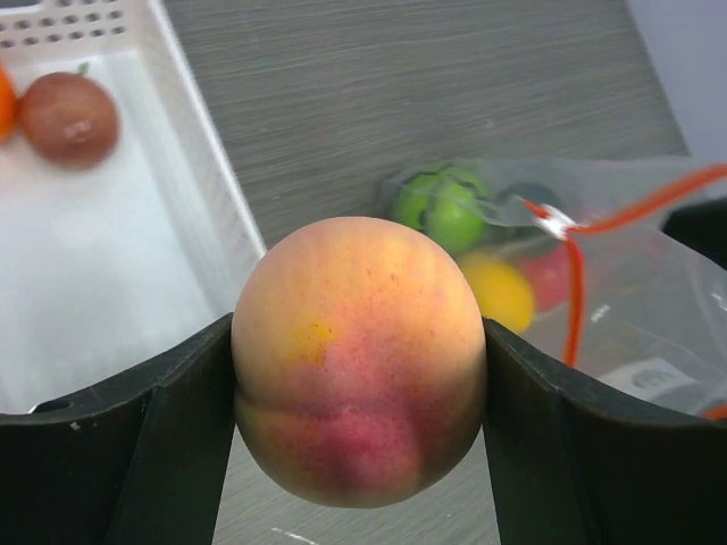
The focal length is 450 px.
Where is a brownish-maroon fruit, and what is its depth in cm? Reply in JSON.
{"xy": [68, 117], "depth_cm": 28.5}
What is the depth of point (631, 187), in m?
0.561
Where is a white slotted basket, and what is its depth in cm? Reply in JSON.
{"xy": [102, 261], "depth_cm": 32.5}
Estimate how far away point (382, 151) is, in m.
0.434
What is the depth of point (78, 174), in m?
0.329
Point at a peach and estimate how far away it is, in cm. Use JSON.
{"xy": [358, 318], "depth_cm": 10.7}
